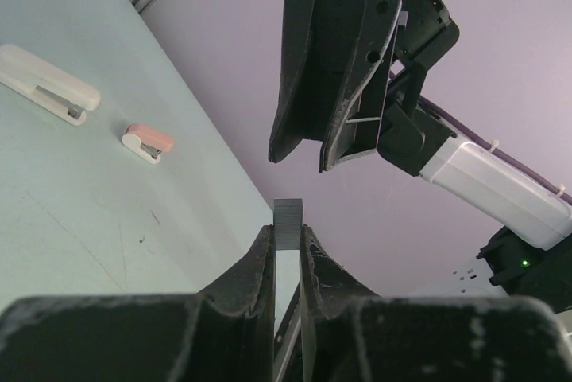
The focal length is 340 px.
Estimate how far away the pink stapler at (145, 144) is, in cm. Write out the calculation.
Actual size ≈ 4.5 cm
Edge pixels: (140, 155), (154, 129)
Apparent size = √((154 - 140)² + (155 - 129)²) = 30 px
Depth = focal length × actual size / apparent size = 340 × 4.5 / 30 = 51.0 cm
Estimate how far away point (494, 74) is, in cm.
63.2
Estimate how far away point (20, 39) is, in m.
0.432
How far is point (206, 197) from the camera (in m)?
0.597
